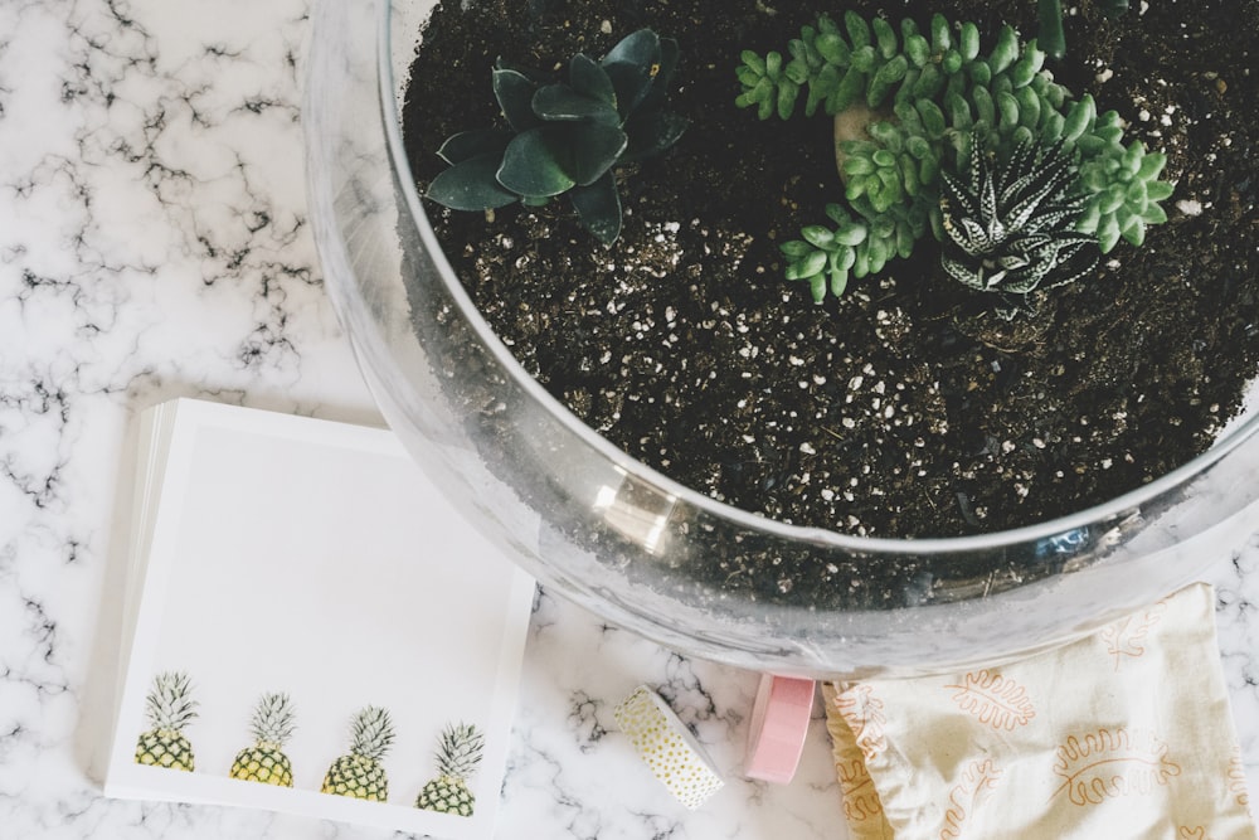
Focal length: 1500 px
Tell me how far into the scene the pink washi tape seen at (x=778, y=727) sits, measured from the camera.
It's 54.0cm away.
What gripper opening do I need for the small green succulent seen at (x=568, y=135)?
7.9cm
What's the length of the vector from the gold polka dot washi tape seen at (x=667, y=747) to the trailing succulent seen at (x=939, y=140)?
approx 25.0cm
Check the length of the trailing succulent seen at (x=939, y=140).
My estimate is 12.4cm.
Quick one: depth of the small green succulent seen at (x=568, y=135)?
Roughly 42.8cm.
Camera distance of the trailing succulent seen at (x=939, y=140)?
About 42.1cm from the camera.
